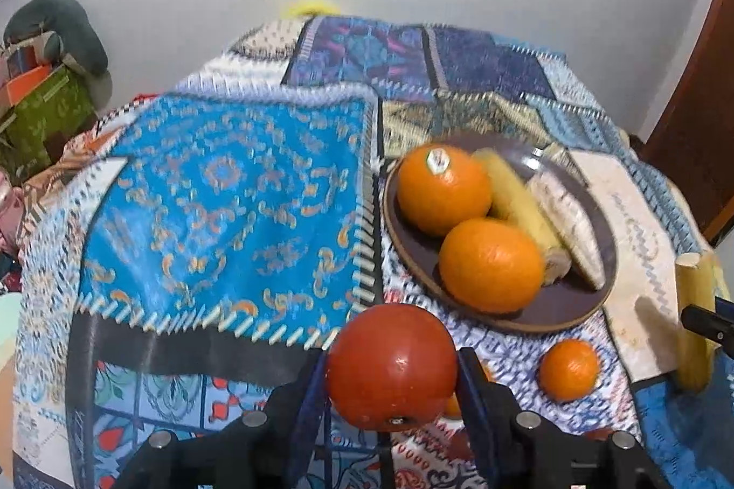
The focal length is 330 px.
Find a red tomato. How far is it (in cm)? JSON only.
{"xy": [393, 361], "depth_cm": 9.3}
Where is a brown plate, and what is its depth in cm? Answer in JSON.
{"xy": [570, 300], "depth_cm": 21.0}
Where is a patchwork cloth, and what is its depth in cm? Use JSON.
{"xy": [136, 251], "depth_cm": 17.5}
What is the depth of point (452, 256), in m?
0.177
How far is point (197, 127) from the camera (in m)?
0.244
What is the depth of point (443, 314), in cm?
20.1
